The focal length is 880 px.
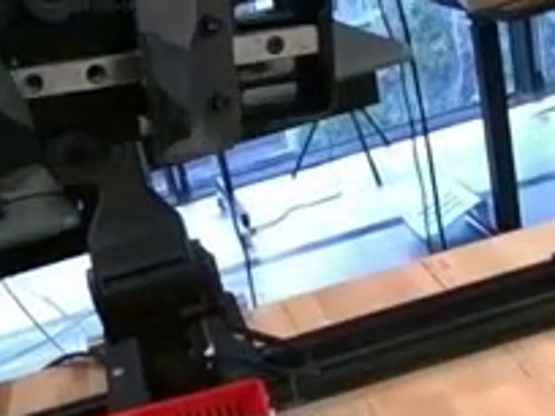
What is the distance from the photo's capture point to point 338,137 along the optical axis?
3758 mm

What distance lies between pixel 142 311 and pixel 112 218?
0.226 feet

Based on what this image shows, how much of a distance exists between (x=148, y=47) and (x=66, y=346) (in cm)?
251.4

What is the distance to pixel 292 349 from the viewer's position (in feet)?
2.287

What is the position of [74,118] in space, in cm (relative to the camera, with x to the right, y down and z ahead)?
(-6.8, -2.9, 29.2)

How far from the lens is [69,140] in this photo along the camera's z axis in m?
0.295

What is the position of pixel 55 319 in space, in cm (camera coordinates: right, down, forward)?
(-72.7, 36.4, 281.0)

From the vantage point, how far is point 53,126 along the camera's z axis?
291 millimetres

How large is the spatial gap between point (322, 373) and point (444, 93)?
3190mm

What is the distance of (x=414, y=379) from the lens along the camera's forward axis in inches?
25.97

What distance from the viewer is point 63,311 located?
9.365 ft

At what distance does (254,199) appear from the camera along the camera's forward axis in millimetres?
3613

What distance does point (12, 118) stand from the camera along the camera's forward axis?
8.75 inches

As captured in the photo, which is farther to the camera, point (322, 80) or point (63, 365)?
point (63, 365)

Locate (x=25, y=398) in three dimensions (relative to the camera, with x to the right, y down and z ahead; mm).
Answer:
(-226, 170, 760)

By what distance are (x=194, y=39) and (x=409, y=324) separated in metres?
0.488

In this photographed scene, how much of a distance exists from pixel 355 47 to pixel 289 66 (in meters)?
0.831

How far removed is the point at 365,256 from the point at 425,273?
6.794 ft

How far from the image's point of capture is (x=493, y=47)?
2576 mm
